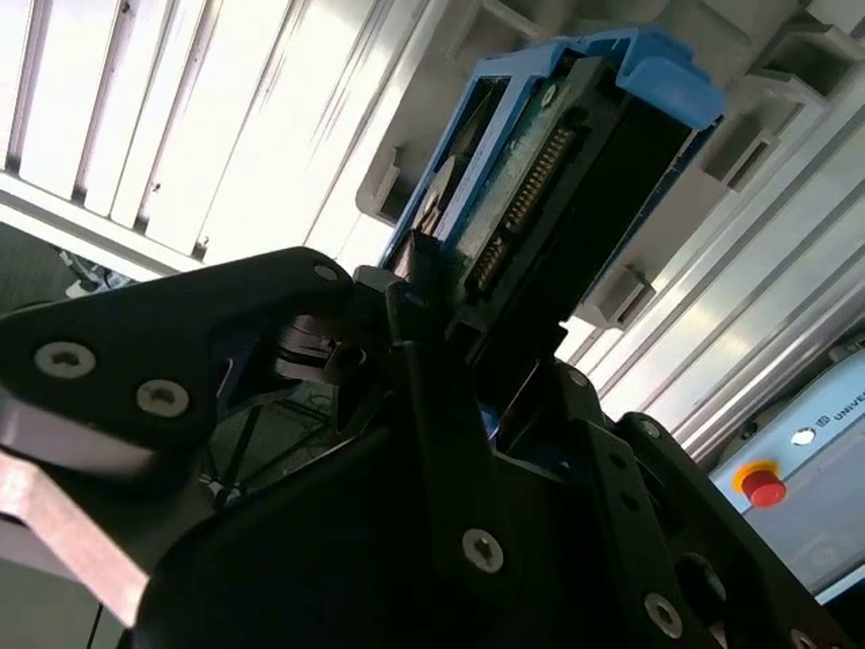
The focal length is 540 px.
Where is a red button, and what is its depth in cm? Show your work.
Pixel: (764, 490)
Edge pixels: (754, 472), (774, 504)
Apparent size = √((774 − 754)² + (504 − 472)²) = 38 px
Real size ≈ 2.9 cm
Distance = focal length × real size ÷ apparent size = 540 × 2.9 ÷ 38 = 41.2 cm
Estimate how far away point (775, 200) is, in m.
0.354
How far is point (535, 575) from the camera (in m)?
0.072
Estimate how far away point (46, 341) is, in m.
0.067
